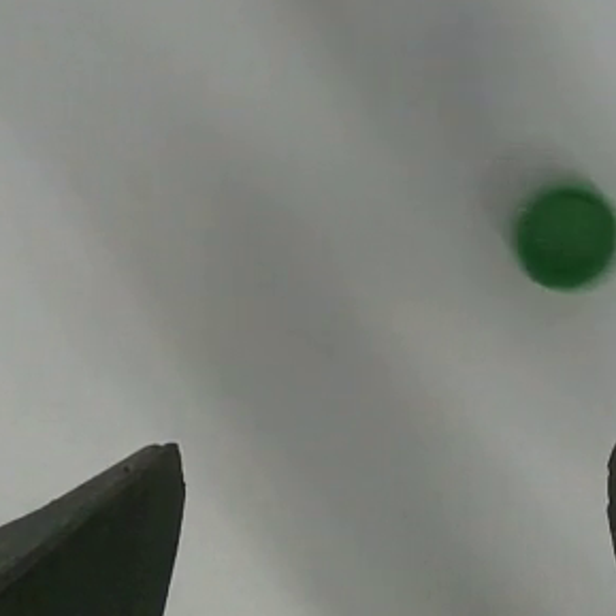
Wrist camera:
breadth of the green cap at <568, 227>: 3.1 cm.
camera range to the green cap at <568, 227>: 24.5 cm.
